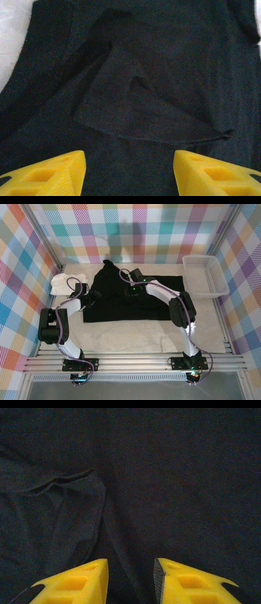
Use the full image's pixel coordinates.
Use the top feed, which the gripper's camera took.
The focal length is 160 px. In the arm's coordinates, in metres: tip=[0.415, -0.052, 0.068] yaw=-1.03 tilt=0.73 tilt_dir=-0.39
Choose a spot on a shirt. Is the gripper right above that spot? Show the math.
Shirt: pixel (175, 52)
Going straight down, the gripper lands at: (96, 140)
Error right in the picture: about 0.092 m
Error up in the picture: about 0.081 m
Picture right, in the arm's axes = (cos(yaw), sin(yaw)) = (cos(-1.03), sin(-1.03)) = (0.515, -0.857)
Picture up, in the arm's axes = (-sin(yaw), cos(yaw)) = (0.857, 0.515)
Move = error right * picture right + error up * picture up = 0.092 * (0.515, -0.857) + 0.081 * (0.857, 0.515) = (0.117, -0.037) m
Goal = tip + move = (0.415, -0.052) + (0.117, -0.037) = (0.532, -0.089) m
Length of the move = sqrt(0.117^2 + (-0.037)^2) = 0.123 m
Lined up (within 0.02 m)? 0.123 >= 0.02, so no
